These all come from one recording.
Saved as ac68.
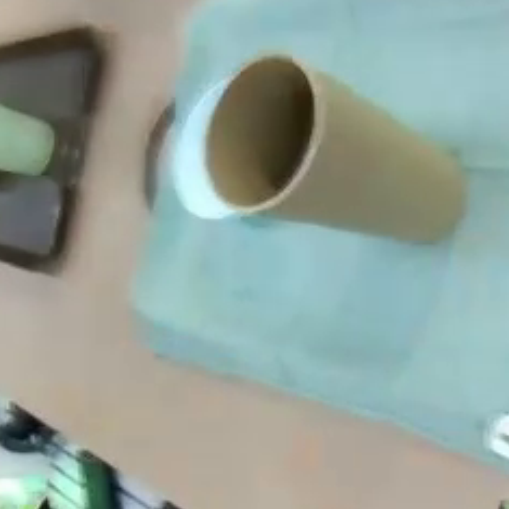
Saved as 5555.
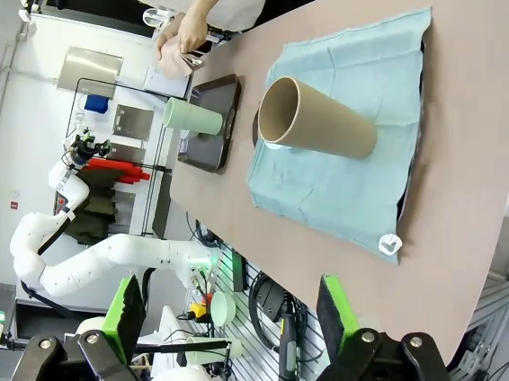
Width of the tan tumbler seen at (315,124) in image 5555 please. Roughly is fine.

7 cm

